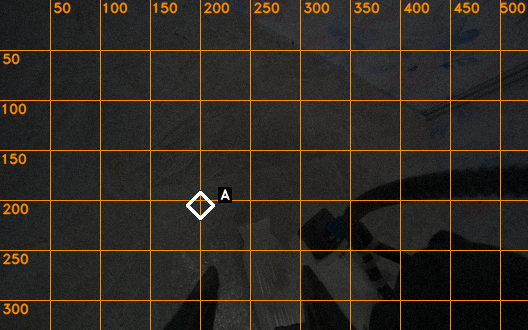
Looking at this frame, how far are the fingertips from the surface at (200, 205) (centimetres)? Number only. 22.2
